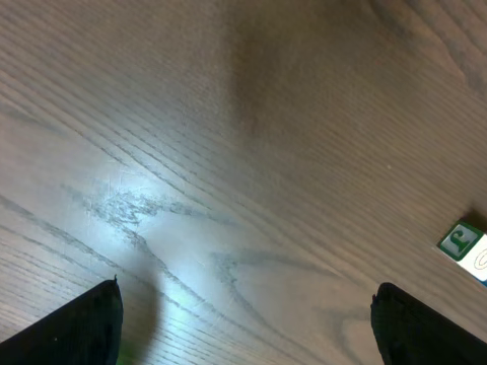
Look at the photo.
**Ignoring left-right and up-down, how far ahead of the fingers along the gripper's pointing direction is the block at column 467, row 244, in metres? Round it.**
0.14 metres along the approach axis.

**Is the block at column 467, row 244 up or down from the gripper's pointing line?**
Move down.

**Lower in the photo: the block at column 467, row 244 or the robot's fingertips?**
In the photo, the robot's fingertips appear lower than the block at column 467, row 244.

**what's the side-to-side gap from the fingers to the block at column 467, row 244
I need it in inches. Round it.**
My estimate is 7 inches right.

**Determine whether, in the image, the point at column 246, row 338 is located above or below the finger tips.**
The point at column 246, row 338 appears below the finger tips in the image.

